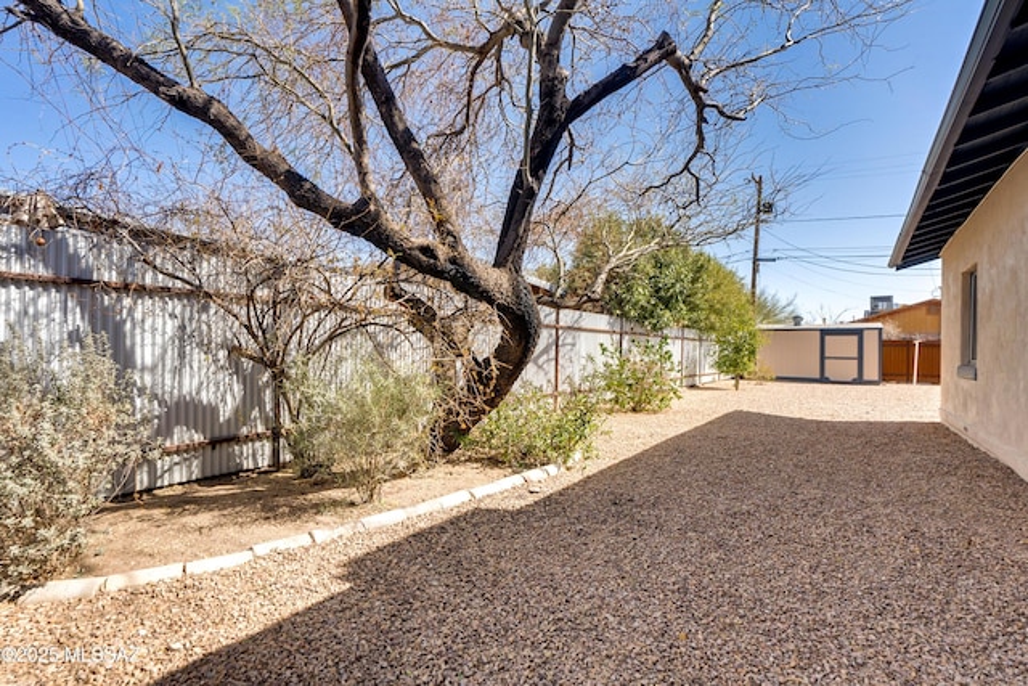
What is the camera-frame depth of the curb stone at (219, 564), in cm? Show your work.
Edges: (185, 570), (253, 556)
Actual size parallel to the image plane ≈ 39.2 cm
Size in the image = sqrt((253 - 185)^2 + (570 - 556)^2) = 69 px
Focal length ≈ 530 px
Depth = focal length * actual size / size in the image = 530 * 39.2 / 69 = 301.1 cm
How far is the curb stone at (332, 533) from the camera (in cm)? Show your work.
Edges: (311, 539), (363, 528)
Actual size parallel to the image plane ≈ 35.0 cm
Size in the image = sqrt((363 - 311)^2 + (539 - 528)^2) = 53 px
Depth = focal length * actual size / size in the image = 530 * 35.0 / 53 = 350.0 cm
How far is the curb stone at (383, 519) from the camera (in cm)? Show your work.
Edges: (361, 525), (406, 514)
Actual size parallel to the image plane ≈ 32.9 cm
Size in the image = sqrt((406 - 361)^2 + (525 - 514)^2) = 46 px
Depth = focal length * actual size / size in the image = 530 * 32.9 / 46 = 379.1 cm
